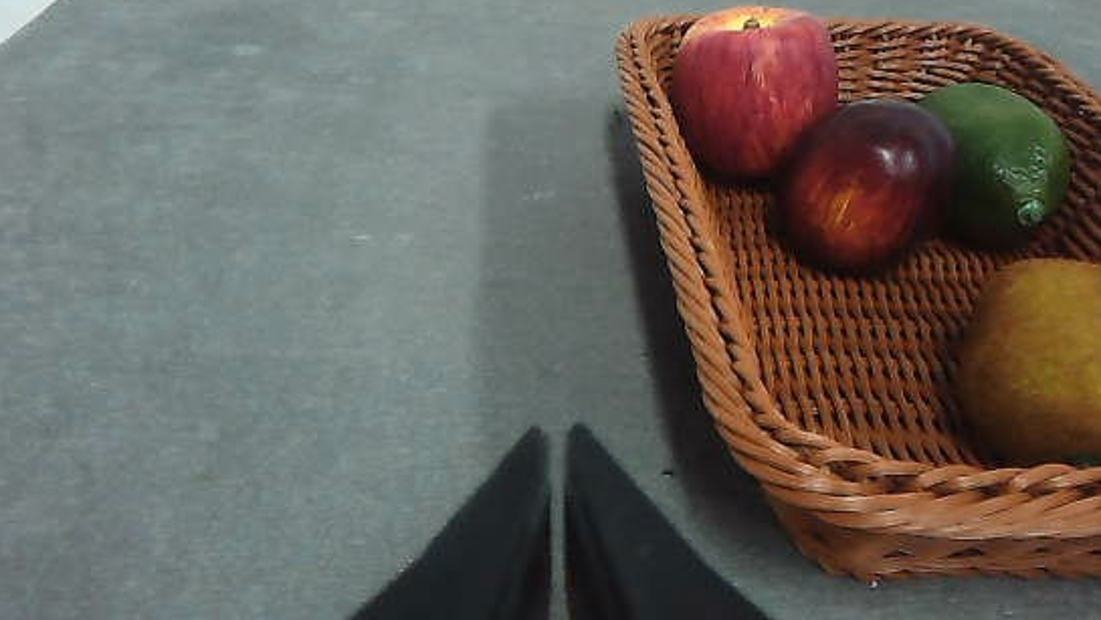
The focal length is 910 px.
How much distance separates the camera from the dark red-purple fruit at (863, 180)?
32.1 centimetres.

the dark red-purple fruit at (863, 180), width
6.8 centimetres.

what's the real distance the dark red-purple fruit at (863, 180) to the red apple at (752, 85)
6.6 centimetres.

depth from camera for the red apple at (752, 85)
36.4 centimetres.

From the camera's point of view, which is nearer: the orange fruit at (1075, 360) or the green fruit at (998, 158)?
The orange fruit.

